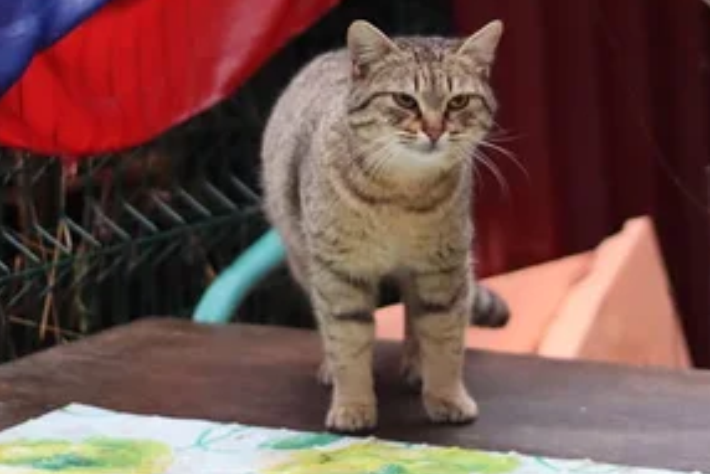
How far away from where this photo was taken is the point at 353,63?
2161 mm

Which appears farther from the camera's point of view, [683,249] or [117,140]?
[683,249]

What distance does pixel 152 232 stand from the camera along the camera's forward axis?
2.97 meters

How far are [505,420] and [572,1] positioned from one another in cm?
128

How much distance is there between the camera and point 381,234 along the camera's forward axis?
2.12 meters

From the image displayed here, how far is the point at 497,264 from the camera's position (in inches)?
121

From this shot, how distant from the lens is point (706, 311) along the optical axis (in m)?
3.45

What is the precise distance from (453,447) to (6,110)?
74cm

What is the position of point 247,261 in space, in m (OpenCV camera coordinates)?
(-0.14, 0.03, 2.49)

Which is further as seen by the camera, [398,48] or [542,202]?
[542,202]

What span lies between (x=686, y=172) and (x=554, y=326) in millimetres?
709

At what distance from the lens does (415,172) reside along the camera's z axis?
2.11 m

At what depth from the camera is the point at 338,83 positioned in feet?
7.62

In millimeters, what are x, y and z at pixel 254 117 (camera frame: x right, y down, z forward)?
(-168, -200, 3195)

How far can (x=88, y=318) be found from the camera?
2.90 metres

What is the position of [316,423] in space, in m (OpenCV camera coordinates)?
(-0.04, 0.19, 1.99)

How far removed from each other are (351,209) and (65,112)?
0.43m

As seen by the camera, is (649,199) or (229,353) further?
(649,199)

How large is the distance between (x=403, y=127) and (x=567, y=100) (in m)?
1.10

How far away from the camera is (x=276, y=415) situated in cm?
201

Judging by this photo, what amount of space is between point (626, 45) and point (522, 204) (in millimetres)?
357
